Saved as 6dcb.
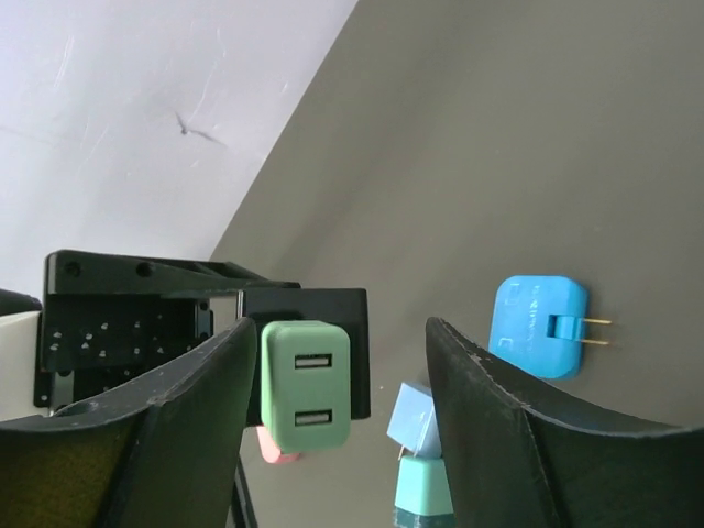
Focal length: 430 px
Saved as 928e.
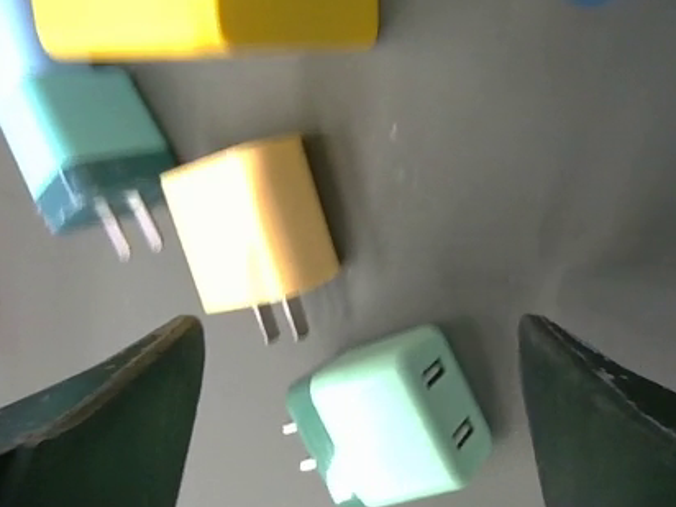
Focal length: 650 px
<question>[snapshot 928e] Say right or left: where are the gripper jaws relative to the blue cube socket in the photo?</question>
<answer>right</answer>
